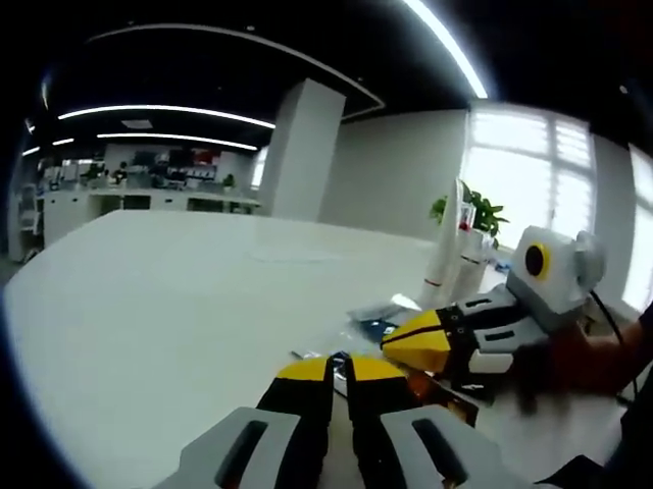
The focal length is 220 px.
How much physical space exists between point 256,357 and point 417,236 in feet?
8.820

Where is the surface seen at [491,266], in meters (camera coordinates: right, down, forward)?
(0.960, 0.051, 1.101)

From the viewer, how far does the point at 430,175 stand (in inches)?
95.10

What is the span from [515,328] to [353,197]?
3.486 m

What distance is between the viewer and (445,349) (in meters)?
0.120

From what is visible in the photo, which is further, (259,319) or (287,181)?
(287,181)

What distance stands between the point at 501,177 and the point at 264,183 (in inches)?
116.89

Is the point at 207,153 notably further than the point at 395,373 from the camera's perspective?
Yes

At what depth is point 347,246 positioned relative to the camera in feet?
2.088

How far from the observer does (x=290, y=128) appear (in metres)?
2.323

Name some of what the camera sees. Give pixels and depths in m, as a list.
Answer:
- white table [153,306]: 0.140 m
- gold sachet [446,399]: 0.112 m
- potted plant [480,216]: 0.797 m
- tall white tube [450,245]: 0.257 m
- blue sachet [381,327]: 0.196 m

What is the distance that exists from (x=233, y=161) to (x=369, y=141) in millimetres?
3378

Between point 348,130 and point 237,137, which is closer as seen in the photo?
point 348,130

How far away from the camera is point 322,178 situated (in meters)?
2.800

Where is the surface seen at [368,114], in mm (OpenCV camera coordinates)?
(558, -2513, 3159)

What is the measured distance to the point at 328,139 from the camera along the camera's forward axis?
103.67 inches

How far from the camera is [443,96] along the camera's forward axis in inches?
80.10

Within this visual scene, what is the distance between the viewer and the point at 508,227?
173.2cm
